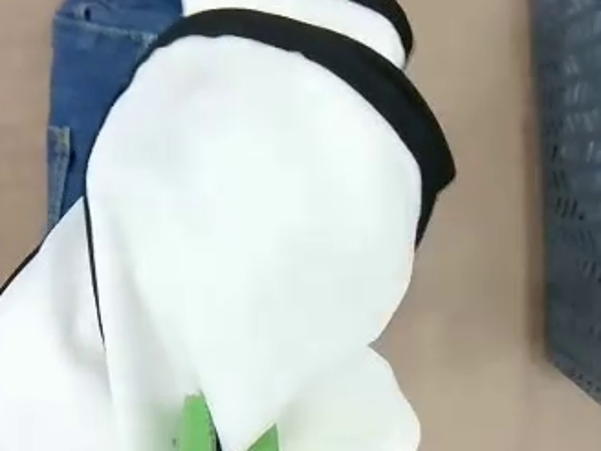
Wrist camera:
<question>How far is the white garment near (255, 241) away from the point at (535, 261)? Reply in plain English.</question>
<answer>Going straight from the white garment near (255, 241) to the point at (535, 261) covers 34 centimeters.</answer>
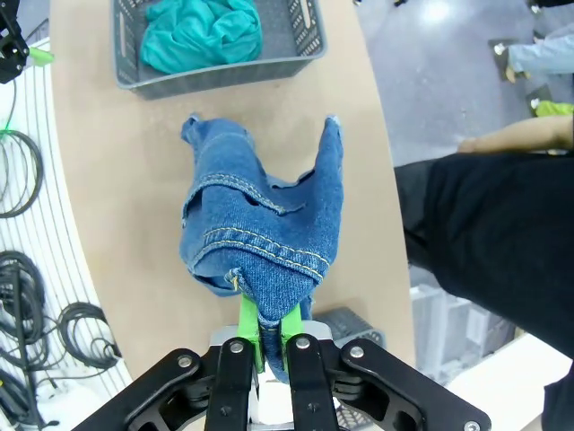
<question>How far is the point at (495, 57) away from the point at (482, 120)? Reply in plain English.</question>
<answer>Going straight from the point at (495, 57) to the point at (482, 120) covers 49 centimeters.</answer>
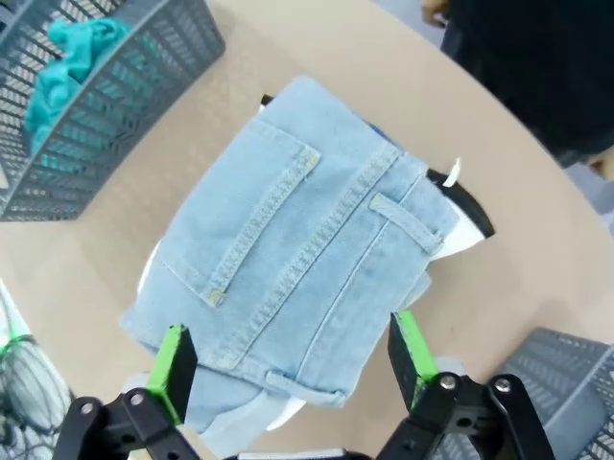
<question>How far is the pale denim near (307, 249) away from the point at (60, 221)? Reply in plain English.</question>
<answer>Going straight from the pale denim near (307, 249) to the point at (60, 221) covers 33 centimeters.</answer>
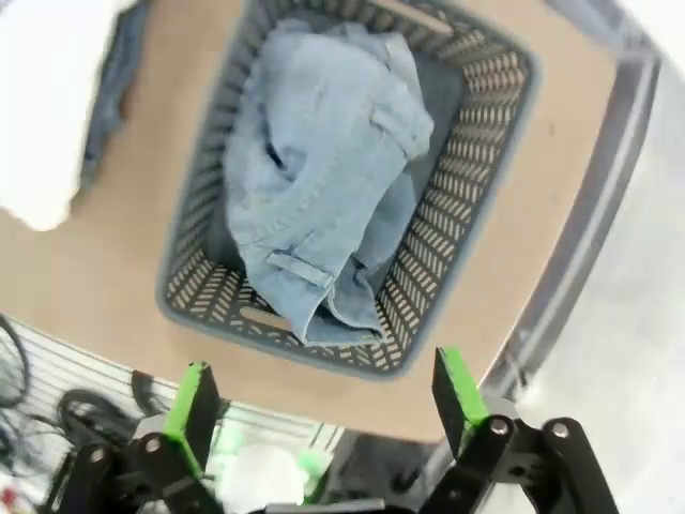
<question>How far is the pale-blue denim near (320, 203) away from the point at (665, 192)? Reply in plain English.</question>
<answer>Going straight from the pale-blue denim near (320, 203) to the point at (665, 192) covers 157 centimeters.</answer>
